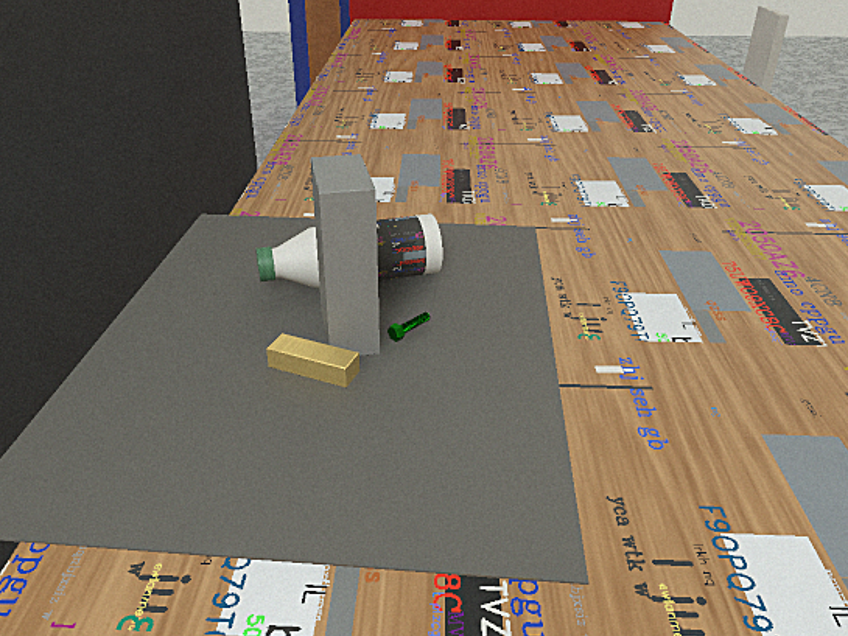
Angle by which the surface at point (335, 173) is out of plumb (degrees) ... 90
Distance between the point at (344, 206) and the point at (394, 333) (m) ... 0.13
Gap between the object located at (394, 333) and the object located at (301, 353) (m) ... 0.05
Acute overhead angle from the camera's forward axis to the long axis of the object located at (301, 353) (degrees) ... 69
